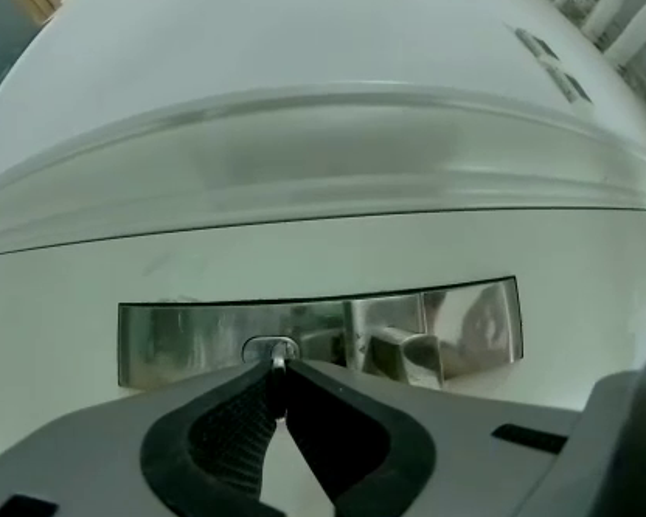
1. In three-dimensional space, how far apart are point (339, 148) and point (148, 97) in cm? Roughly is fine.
19
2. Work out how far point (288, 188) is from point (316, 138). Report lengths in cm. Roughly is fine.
4
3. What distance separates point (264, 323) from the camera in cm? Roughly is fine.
15
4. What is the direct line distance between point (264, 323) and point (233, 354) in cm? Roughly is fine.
3
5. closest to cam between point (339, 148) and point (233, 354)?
point (233, 354)
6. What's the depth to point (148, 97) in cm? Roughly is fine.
16
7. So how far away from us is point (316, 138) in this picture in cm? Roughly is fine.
17
